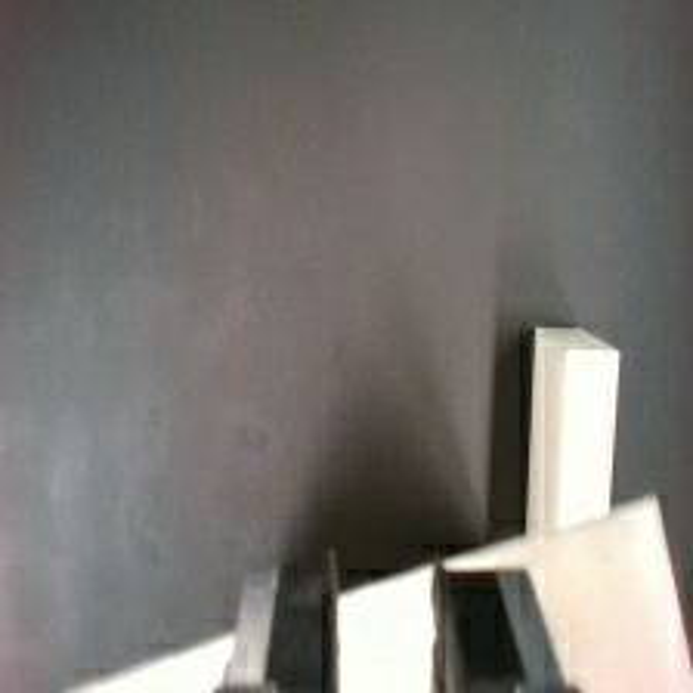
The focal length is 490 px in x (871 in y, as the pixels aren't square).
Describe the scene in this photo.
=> A dark grey, slightly smudged surface fills most of the view. Two dark gripper fingers reach in from the bottom edge, around a pale flat piece that spreads across the lower part of the photo. A pale square-edged post is on the right, partly hidden behind the flat piece.
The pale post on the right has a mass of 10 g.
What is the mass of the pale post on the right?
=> The pale post on the right has a mass of 10 g.
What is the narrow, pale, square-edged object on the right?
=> It looks like a plain white post or block with straight edges.
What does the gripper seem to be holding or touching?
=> A pale flat piece, it seems
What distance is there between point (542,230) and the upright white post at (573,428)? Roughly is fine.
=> approx. 5 centimeters
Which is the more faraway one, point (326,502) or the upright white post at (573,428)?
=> point (326,502)
